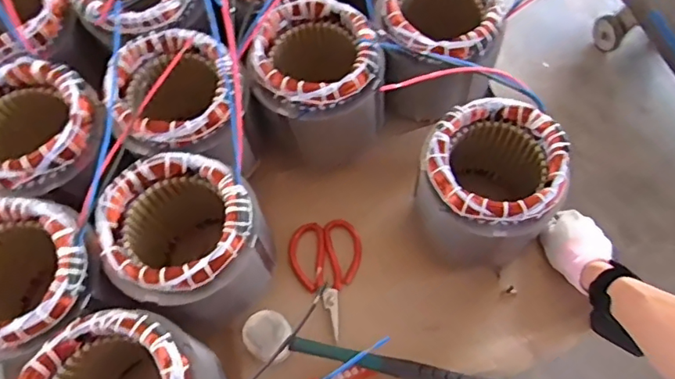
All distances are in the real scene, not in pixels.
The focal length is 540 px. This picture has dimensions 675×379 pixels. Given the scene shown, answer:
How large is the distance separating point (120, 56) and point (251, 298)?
0.295m

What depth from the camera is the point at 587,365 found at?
124.5 cm

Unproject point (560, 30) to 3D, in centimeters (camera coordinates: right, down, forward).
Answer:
(70.9, -50.7, 167.3)

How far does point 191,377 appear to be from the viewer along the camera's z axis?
1.572 feet

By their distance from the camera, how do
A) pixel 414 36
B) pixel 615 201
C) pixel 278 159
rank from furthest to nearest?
pixel 615 201
pixel 278 159
pixel 414 36

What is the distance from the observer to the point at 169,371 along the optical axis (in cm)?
46.2

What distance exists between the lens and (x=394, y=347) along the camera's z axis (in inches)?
25.72

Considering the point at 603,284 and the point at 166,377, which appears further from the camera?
the point at 603,284

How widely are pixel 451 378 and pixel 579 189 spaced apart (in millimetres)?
1217

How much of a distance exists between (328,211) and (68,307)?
32.7 centimetres

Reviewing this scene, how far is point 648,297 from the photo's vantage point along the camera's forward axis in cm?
47.2

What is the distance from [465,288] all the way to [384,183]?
0.190m

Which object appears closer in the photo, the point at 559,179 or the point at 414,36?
the point at 559,179

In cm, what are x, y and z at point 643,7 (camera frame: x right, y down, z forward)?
(89.2, -53.3, 152.0)

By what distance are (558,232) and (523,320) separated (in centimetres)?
11.6

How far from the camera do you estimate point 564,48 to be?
5.612 ft

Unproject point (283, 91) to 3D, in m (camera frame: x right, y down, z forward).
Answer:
(-0.056, -0.104, 0.580)

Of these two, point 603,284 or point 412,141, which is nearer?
point 603,284

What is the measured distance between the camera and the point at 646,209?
59.11 inches

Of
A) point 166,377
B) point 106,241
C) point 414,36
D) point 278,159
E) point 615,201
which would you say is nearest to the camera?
point 166,377

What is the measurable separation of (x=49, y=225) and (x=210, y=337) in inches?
7.74

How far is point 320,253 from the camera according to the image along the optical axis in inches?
25.85

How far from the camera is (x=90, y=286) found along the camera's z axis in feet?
1.725
